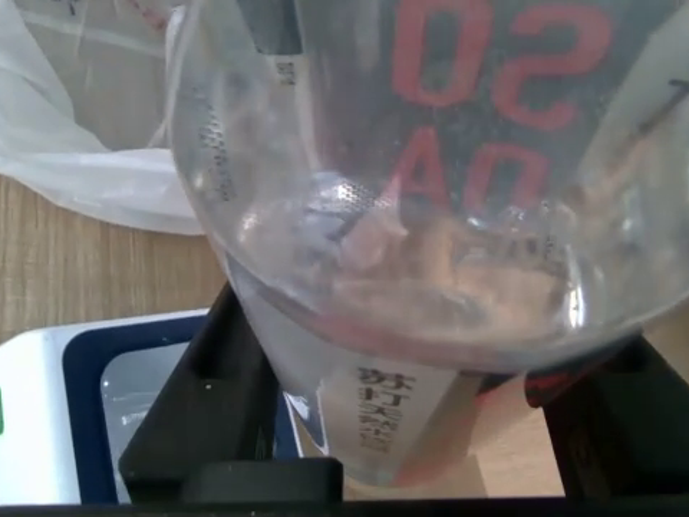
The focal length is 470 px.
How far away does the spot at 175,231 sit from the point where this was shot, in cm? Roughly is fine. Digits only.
27

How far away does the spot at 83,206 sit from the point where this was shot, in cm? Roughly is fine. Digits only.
24

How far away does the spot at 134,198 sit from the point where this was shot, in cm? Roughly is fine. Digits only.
25

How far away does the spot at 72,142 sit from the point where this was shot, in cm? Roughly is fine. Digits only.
26

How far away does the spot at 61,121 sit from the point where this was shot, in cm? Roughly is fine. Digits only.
26

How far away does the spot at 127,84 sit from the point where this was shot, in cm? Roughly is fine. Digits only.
31

